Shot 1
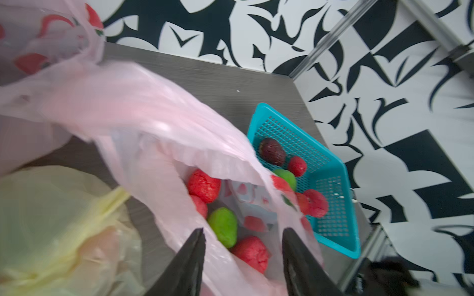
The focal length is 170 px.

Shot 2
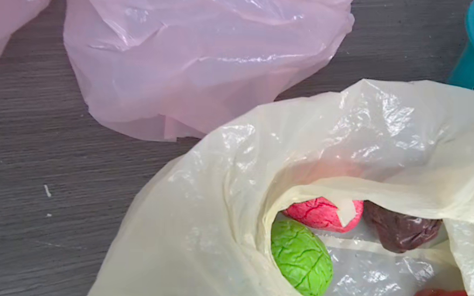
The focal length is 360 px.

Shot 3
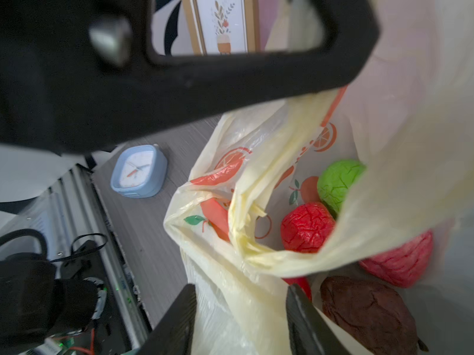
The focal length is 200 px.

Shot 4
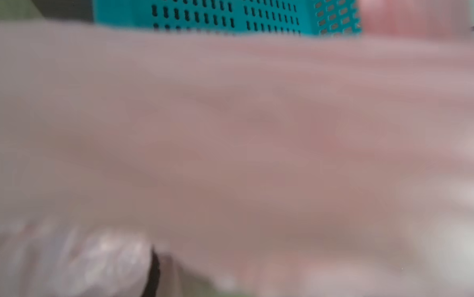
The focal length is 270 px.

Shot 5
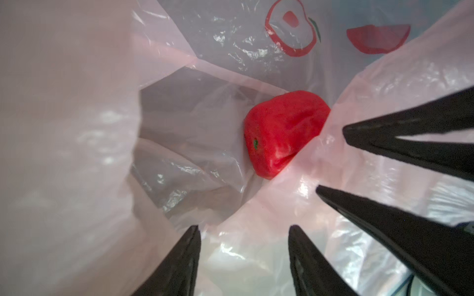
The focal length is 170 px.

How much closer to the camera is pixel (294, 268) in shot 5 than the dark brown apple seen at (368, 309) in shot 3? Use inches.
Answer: 2.8
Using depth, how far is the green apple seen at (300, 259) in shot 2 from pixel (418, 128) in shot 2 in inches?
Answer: 4.1
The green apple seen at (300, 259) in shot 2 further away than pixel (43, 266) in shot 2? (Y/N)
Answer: N
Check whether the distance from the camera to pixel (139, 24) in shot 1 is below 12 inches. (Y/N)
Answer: N
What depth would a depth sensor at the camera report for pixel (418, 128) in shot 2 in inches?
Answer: 8.0
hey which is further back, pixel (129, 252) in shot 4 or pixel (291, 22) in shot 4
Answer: pixel (291, 22) in shot 4
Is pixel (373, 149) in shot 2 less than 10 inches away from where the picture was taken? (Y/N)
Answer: Y
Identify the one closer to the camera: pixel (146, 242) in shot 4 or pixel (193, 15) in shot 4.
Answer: pixel (146, 242) in shot 4
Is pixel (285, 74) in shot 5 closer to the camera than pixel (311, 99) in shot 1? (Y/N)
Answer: Y
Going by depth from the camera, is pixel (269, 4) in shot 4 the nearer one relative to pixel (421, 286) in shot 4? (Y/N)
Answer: N
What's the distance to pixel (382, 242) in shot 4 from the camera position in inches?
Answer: 4.1
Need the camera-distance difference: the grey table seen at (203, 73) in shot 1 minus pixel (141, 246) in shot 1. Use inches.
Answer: 10.4
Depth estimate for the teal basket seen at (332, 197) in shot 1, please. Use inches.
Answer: 20.0
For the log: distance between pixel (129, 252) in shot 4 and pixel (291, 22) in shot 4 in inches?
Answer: 10.1
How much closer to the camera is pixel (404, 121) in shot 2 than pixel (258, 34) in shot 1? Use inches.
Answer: 14.9
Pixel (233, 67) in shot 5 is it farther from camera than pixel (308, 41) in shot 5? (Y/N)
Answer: N
